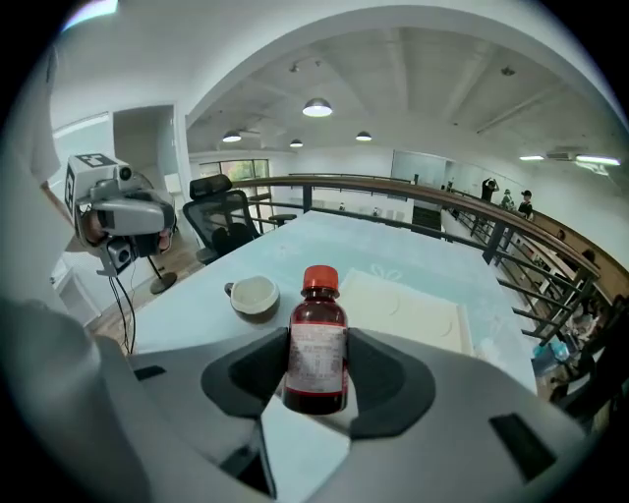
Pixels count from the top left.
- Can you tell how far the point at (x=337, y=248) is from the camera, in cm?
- 56.5 centimetres
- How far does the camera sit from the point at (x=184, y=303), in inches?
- 12.5 inches
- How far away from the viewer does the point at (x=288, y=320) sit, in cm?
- 30.4 centimetres
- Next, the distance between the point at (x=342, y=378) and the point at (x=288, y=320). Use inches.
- 9.8 inches
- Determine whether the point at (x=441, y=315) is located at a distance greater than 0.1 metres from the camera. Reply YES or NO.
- YES
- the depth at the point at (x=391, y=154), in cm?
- 483.3 centimetres
